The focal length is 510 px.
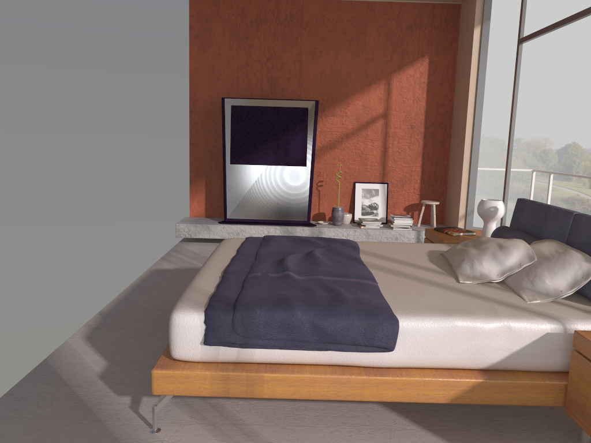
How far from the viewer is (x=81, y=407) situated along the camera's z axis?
2.56 meters

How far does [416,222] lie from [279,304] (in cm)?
496

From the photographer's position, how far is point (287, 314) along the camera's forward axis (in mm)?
2323

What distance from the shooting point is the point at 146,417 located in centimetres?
249

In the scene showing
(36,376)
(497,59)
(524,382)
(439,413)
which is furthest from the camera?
(497,59)

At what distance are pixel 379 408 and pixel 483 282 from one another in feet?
3.13

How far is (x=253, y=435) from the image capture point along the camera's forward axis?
2.37 metres

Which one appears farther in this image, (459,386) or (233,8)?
(233,8)

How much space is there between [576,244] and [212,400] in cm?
232

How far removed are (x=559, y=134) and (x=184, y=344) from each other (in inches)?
867

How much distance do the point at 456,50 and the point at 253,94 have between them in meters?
2.71

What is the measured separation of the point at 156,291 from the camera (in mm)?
4525

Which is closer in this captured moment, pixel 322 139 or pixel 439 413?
pixel 439 413

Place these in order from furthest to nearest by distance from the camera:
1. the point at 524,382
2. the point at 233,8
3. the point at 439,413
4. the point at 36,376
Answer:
the point at 233,8 → the point at 36,376 → the point at 439,413 → the point at 524,382

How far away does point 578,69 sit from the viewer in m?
20.2

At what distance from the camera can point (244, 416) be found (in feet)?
8.30

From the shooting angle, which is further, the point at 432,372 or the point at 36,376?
the point at 36,376

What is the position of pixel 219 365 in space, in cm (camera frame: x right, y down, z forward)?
(-35, 67, 238)

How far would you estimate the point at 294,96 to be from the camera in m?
6.74

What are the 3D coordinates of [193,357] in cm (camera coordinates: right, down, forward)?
(-48, 63, 238)

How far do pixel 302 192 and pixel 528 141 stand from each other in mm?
18271

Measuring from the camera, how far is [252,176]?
21.2 feet

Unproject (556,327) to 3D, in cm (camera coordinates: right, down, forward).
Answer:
(120, 49, 236)
